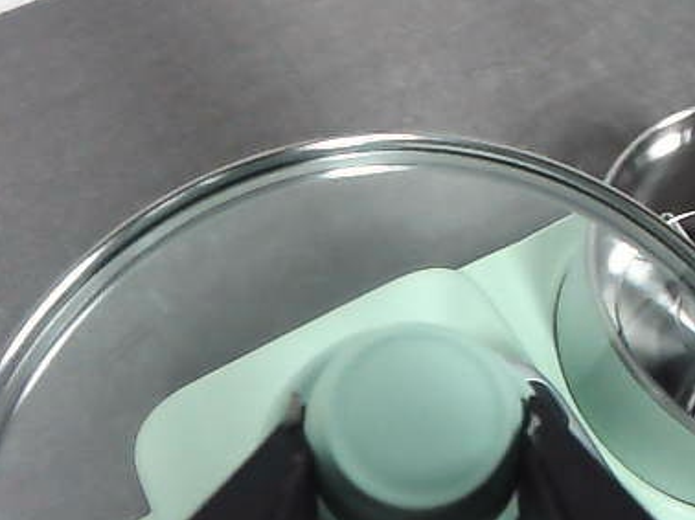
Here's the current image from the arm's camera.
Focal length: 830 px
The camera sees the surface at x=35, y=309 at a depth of 165 millimeters.
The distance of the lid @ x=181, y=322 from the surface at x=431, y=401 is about 368 millimeters.
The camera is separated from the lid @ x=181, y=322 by 464 millimeters.
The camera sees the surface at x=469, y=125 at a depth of 505 millimeters.
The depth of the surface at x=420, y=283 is 378 millimeters.
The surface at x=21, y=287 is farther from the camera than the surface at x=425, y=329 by 358 millimeters.
